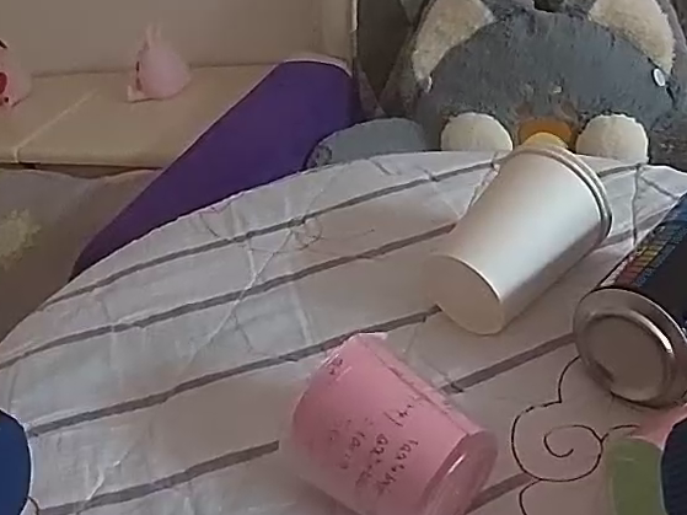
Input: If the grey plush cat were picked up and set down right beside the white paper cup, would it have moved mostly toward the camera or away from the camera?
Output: toward the camera
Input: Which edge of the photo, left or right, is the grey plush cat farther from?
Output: left
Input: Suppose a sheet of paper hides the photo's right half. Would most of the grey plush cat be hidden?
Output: yes
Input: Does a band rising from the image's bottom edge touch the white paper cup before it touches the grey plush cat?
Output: yes
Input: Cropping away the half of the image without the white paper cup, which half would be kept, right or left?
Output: right
